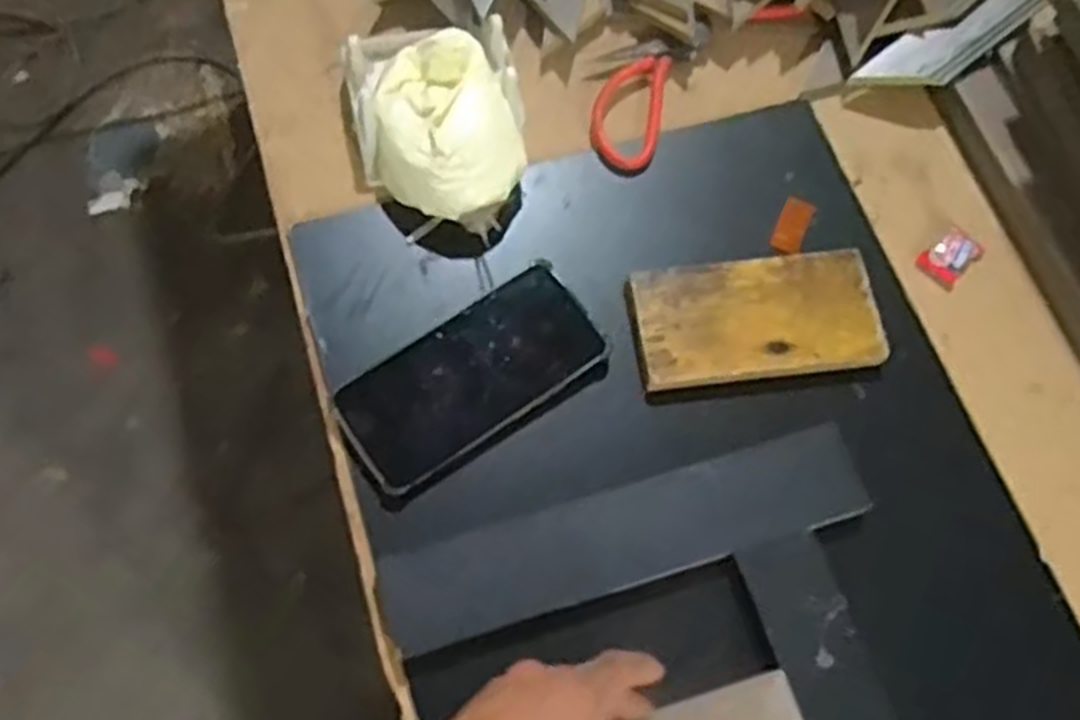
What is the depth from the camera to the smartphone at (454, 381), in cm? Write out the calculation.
Edge pixels: (354, 453), (580, 303)
Real size parallel to the image plane ≈ 16.5 cm
Size in the image = √((580 - 354)² + (453 - 303)²) = 271 px
Focal length ≈ 920 px
Distance = focal length · real size / size in the image = 920 · 16.5 / 271 = 56.0 cm
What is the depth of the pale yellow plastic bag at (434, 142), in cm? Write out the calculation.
Edge pixels: (488, 16), (487, 239)
Real size parallel to the image plane ≈ 14.6 cm
Size in the image = √((488 - 487)² + (239 - 16)²) = 223 px
Distance = focal length · real size / size in the image = 920 · 14.6 / 223 = 60.2 cm
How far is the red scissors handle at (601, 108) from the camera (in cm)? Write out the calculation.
Edge pixels: (647, 56), (625, 175)
Real size parallel to the image plane ≈ 8.4 cm
Size in the image = √((647 - 625)² + (175 - 56)²) = 121 px
Distance = focal length · real size / size in the image = 920 · 8.4 / 121 = 63.9 cm
